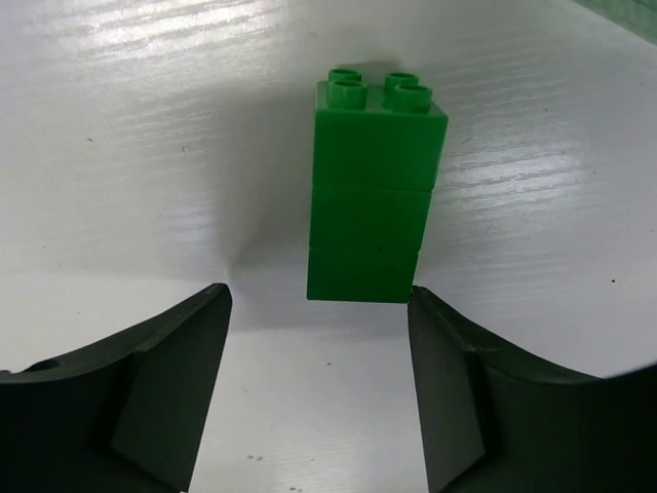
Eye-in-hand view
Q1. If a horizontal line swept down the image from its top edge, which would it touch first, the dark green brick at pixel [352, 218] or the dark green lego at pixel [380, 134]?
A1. The dark green lego.

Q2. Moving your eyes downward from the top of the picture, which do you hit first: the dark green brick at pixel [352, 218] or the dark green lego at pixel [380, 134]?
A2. The dark green lego.

